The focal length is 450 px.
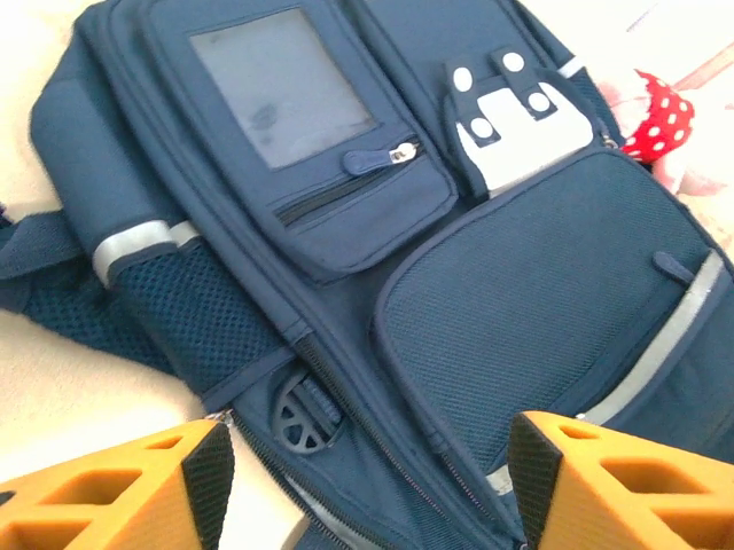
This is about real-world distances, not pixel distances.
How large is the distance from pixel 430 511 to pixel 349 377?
69 mm

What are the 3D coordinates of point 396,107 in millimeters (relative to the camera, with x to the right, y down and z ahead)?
(20, -97, 263)

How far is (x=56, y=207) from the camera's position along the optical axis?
0.708 feet

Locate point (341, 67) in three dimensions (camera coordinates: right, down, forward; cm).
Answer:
(-1.2, -12.0, 26.1)

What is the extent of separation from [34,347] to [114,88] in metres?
0.121

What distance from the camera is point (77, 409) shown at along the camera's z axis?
0.190 meters

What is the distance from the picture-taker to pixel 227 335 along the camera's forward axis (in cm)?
17.1

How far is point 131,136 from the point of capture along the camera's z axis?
19.9cm

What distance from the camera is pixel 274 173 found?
209 mm

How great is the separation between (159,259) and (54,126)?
0.257ft

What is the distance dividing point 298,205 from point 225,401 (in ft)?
0.295

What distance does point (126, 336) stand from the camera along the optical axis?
191mm

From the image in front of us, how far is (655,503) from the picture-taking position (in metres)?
0.058

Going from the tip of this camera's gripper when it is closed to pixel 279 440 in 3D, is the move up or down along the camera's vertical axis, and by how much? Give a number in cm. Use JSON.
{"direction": "down", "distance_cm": 3.0}

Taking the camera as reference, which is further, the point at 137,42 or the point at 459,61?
the point at 459,61

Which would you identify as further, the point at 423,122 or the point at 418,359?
the point at 423,122

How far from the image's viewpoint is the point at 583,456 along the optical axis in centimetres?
7.0

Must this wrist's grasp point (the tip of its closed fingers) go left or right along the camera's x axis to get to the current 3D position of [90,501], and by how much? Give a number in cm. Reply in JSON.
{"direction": "left", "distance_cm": 4.5}

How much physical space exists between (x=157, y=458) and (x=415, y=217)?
18.0 cm

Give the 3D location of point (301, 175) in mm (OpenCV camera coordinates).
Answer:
(-29, -46, 215)

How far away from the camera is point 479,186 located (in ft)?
0.844

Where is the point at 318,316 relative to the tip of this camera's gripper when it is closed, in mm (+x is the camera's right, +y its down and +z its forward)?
(-19, -16, 91)

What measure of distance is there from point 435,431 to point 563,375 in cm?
7.7

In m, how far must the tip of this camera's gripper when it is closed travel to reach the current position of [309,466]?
0.101
